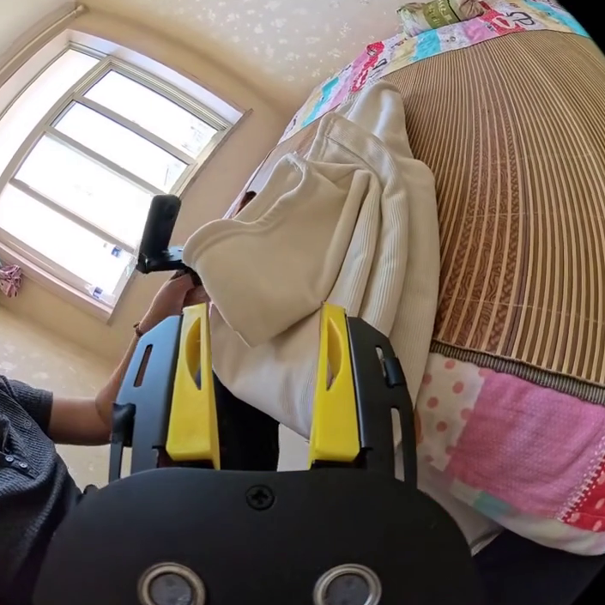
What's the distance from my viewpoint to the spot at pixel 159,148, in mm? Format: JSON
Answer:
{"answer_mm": 1325}
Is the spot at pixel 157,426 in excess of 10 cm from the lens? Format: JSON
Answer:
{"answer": false}
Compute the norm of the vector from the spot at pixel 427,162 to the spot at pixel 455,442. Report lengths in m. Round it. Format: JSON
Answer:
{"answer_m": 0.33}
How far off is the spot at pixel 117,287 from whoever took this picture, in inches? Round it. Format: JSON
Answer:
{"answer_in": 49}
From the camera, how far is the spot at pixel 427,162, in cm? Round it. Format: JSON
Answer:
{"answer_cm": 28}
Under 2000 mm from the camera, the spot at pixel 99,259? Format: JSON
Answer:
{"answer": true}
